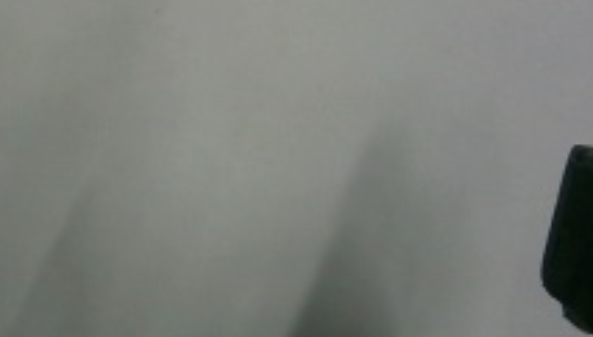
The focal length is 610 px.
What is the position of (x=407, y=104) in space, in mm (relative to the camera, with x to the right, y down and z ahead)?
(26, -16, 151)

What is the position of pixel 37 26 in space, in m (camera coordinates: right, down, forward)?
(-0.059, -0.032, 0.129)

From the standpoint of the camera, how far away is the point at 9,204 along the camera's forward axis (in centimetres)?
11.7

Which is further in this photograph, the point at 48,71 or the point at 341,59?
the point at 341,59

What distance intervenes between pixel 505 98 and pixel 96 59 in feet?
0.33

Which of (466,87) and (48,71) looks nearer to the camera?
(48,71)

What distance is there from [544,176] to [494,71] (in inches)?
1.12

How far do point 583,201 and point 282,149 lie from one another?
64 millimetres

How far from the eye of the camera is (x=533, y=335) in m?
0.14

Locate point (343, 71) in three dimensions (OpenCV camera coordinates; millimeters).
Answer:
(11, -24, 148)

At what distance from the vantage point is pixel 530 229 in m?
0.15

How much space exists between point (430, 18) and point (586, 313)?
0.295 feet

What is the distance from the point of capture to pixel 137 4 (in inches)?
5.43

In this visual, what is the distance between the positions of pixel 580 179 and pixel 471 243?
0.06m

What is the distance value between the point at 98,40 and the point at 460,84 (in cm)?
8.8

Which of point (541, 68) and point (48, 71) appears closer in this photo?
point (48, 71)

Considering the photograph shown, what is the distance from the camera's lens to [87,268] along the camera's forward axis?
119 mm

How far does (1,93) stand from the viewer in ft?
0.40

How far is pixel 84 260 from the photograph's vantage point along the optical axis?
0.391ft

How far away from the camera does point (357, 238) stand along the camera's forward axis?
0.452 ft

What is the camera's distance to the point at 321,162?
0.460 ft
